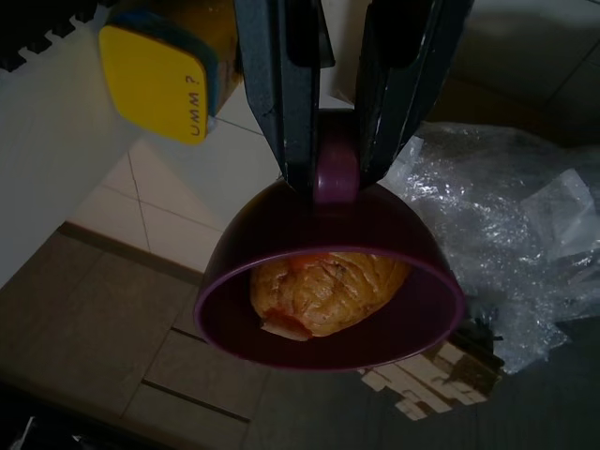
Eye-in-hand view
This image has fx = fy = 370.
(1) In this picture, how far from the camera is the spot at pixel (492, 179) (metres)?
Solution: 0.648
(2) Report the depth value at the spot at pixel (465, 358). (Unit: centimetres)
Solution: 67.8
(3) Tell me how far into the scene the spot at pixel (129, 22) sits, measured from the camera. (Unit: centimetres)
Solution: 74.5
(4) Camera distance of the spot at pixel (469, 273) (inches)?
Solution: 27.3
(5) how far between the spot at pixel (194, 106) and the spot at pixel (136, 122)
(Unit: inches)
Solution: 7.3
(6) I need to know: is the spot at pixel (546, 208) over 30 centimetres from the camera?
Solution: yes
